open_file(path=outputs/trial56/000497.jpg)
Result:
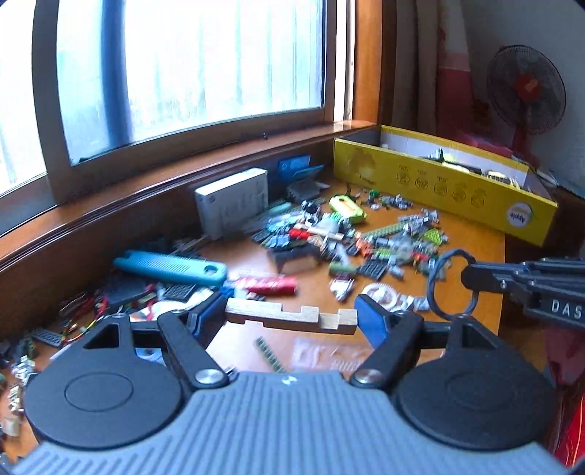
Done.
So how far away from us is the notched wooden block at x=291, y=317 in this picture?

13.8 centimetres

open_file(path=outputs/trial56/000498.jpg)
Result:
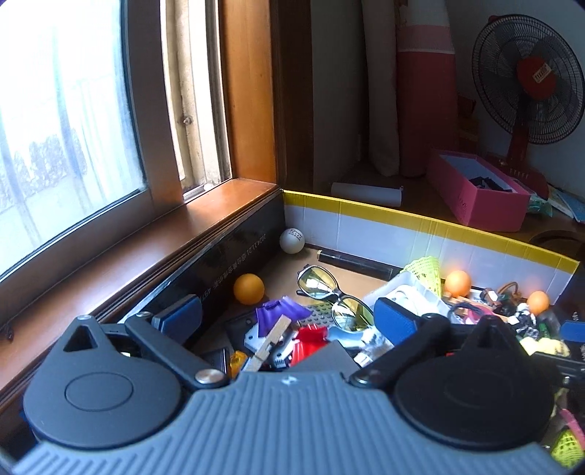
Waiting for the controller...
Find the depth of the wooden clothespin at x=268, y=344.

25.5 centimetres

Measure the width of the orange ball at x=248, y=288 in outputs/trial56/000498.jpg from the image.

4.1 centimetres

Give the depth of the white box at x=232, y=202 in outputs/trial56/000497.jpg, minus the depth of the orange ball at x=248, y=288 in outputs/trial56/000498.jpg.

6.8 centimetres

